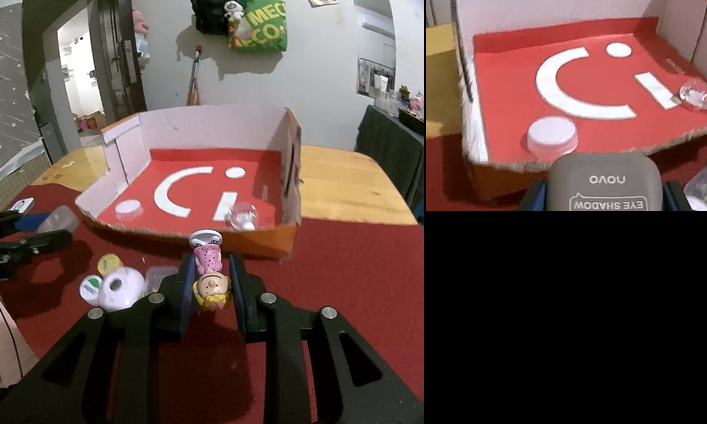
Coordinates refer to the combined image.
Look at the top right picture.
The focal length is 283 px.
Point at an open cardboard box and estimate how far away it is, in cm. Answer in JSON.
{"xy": [494, 178], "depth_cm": 16.3}
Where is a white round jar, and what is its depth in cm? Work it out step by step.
Location: (553, 135)
Opposite edges: (528, 151), (574, 124)
Span in pixels = sqrt((574 - 528)^2 + (151 - 124)^2) = 53 px
True span ≈ 4.1 cm
Distance from the camera = focal length * true span / span in pixels = 283 * 4.1 / 53 = 21.9 cm
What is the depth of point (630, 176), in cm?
11.3
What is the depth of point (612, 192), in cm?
10.8
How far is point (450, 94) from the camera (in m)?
0.266
